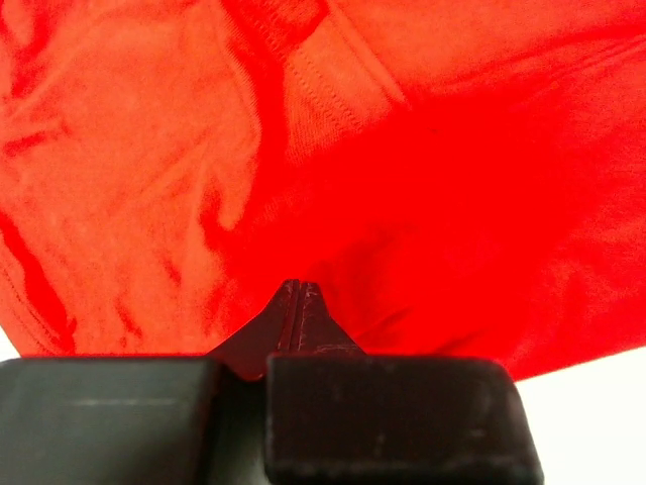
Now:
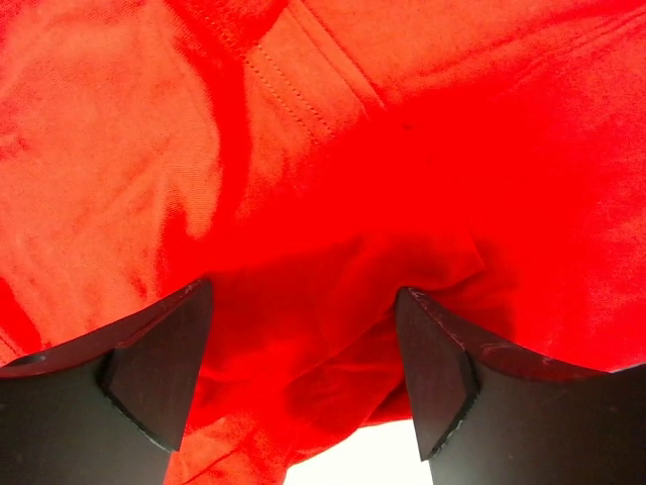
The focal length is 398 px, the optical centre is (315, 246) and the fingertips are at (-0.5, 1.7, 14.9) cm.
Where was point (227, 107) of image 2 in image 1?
[269, 104]
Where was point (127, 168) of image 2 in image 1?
[165, 155]
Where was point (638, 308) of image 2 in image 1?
[630, 301]
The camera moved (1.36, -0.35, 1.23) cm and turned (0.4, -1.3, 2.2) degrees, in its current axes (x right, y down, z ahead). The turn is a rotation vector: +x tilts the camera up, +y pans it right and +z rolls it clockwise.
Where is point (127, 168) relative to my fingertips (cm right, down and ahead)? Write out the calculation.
Same point in image 1: (165, 155)
Lens distortion: small
With the camera's turn undone = (165, 155) rotated by (-0.4, 1.3, -2.2) degrees = (172, 164)
Shift in x = 172 − 127 = 45 px
Pixels from centre = 172 − 315 = -143 px
Depth = (focal length × move right − pixels from centre × move ahead) ÷ shift = (398 × 1.36 − (-143) × 1.23) ÷ 45 = (541.28 − (-175.89)) ÷ 45 = 717.17 ÷ 45 = 15.9 cm
Right of the camera = (x − centre x) × depth ÷ focal length = (127 − 315) × 15.9 ÷ 398 = -7.5 cm
Down from the camera = (y − centre y) × depth ÷ focal length = (168 − 246) × 15.9 ÷ 398 = -3.1 cm
From the fingertips = (right, down, depth) − fingertips = (-7.5, -3.1, 15.9) − (-0.5, 1.7, 14.9) = (-7.0, -4.8, 1.0) cm
If I closed now, would that point be between the fingertips? no
